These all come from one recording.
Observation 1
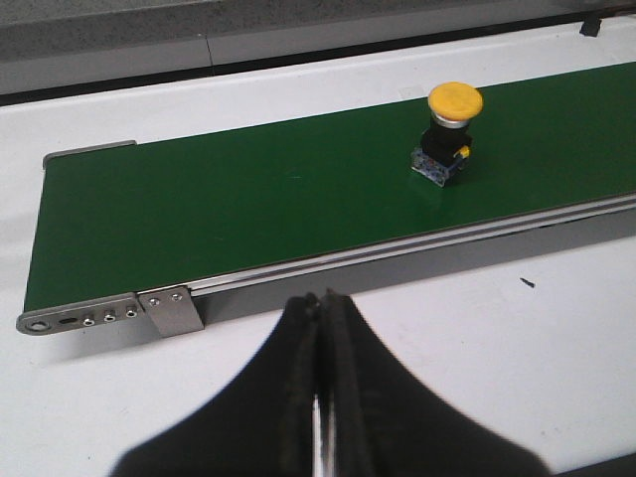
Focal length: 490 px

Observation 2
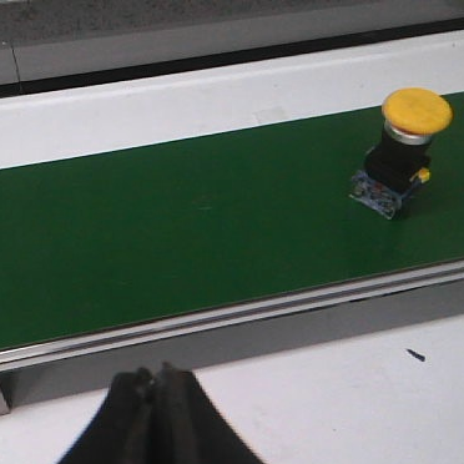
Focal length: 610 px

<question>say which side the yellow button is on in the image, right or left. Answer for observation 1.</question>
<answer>right</answer>
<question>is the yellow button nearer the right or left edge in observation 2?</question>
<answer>right</answer>
